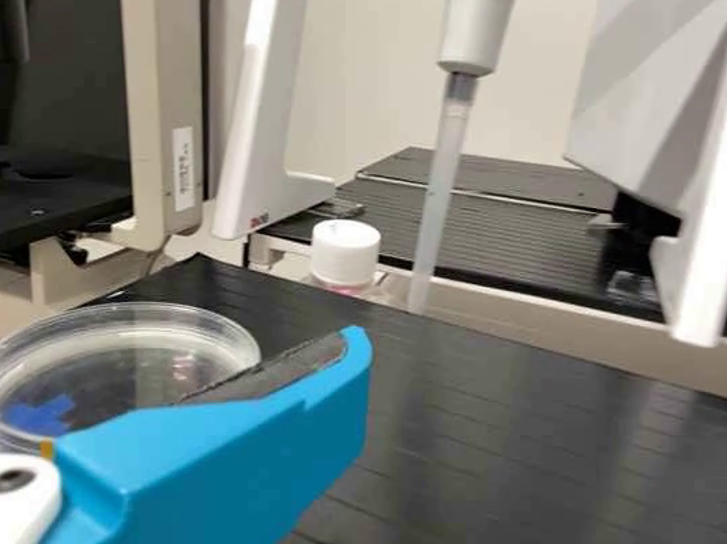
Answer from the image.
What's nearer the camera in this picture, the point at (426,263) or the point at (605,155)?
The point at (426,263).

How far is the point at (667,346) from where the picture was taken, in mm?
About 322 mm.

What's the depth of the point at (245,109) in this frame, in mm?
About 354 mm.

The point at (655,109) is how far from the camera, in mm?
About 387 mm.

